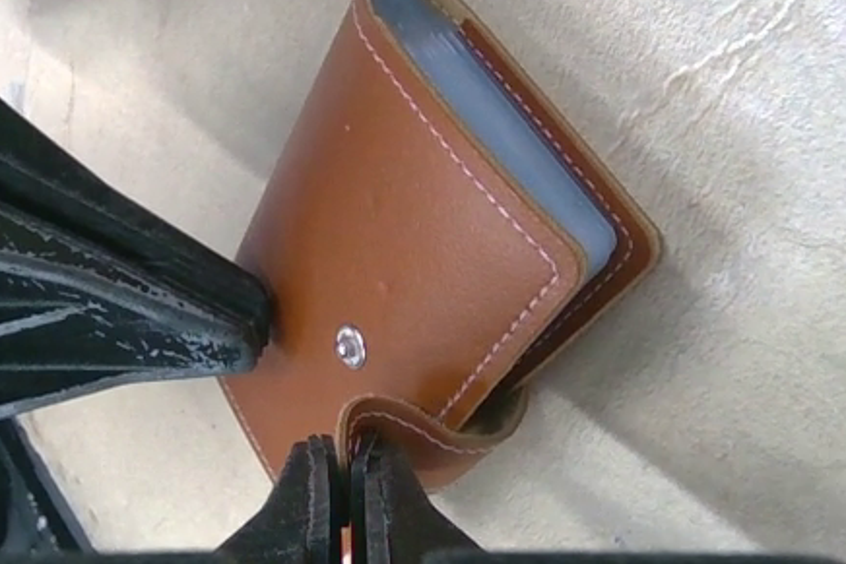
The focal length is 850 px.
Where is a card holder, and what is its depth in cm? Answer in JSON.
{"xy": [447, 239], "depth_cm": 13.7}
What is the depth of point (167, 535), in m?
0.322
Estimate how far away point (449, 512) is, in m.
0.194
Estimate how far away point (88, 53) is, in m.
0.292
